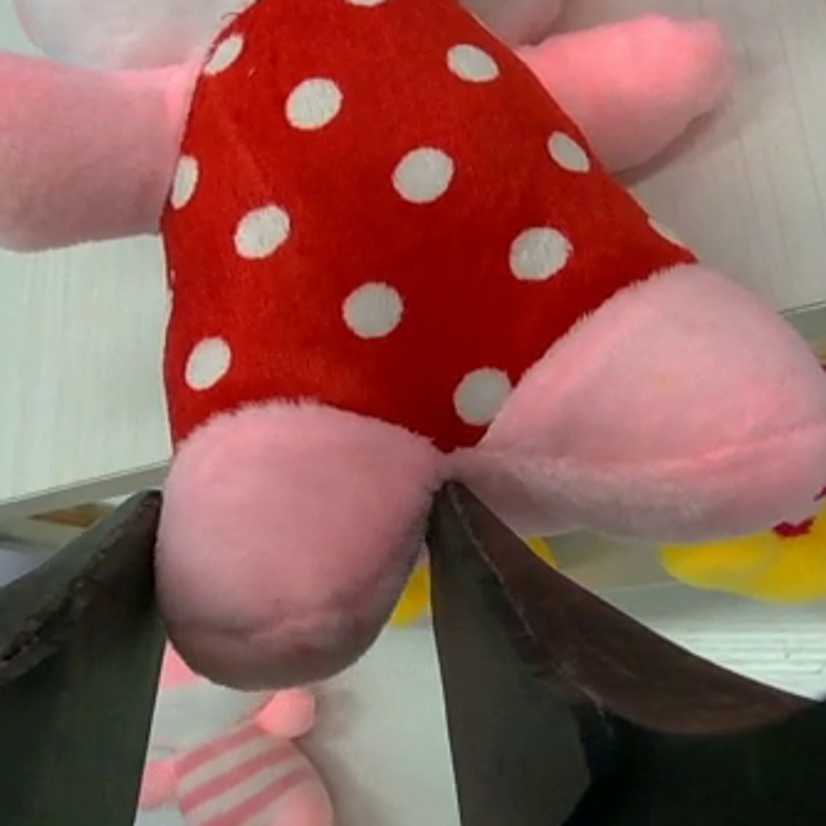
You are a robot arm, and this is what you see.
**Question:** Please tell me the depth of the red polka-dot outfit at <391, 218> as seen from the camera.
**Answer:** About 13.3 centimeters from the camera.

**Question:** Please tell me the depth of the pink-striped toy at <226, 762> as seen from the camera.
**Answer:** About 55.0 centimeters from the camera.

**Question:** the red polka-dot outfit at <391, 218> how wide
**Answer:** 7.1 centimeters

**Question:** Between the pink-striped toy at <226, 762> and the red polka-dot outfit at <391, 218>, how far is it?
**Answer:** 48.4 centimeters or so.

